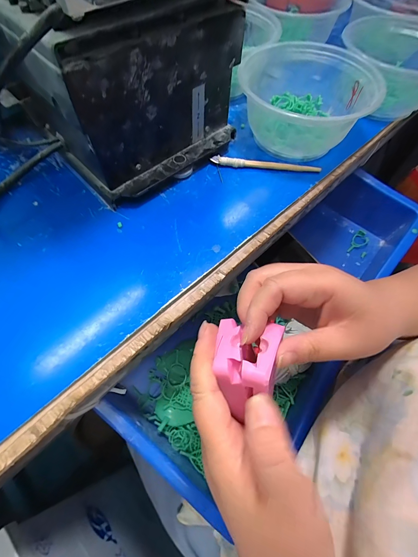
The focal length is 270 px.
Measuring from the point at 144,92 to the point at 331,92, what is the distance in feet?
0.742

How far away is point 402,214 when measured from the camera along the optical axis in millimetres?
369

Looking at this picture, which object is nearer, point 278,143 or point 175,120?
point 175,120

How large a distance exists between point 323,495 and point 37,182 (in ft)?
1.233

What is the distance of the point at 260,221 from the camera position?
0.830ft

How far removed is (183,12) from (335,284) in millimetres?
211

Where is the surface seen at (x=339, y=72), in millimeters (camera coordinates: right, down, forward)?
(140, -221, 291)

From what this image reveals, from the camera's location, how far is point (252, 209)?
25.9cm

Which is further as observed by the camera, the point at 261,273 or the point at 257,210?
the point at 257,210

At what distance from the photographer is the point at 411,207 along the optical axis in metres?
0.353

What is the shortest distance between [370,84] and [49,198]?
0.333m

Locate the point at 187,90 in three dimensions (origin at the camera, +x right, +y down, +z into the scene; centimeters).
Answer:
(-1.8, -15.7, 22.6)

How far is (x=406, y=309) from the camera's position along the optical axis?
0.202 m

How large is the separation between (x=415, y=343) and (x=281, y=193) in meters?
0.173

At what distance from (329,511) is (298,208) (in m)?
0.253

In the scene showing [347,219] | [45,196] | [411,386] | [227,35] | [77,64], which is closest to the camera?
[77,64]

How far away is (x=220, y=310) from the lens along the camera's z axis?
0.360 metres

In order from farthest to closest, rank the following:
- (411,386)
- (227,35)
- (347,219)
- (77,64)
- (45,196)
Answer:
(347,219), (45,196), (227,35), (411,386), (77,64)

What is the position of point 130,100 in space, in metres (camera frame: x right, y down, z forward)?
(-0.057, -0.129, 0.196)

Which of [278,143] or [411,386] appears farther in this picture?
[278,143]

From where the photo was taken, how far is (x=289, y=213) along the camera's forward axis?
0.865 feet

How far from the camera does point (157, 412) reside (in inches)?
11.76

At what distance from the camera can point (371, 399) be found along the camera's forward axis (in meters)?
0.221
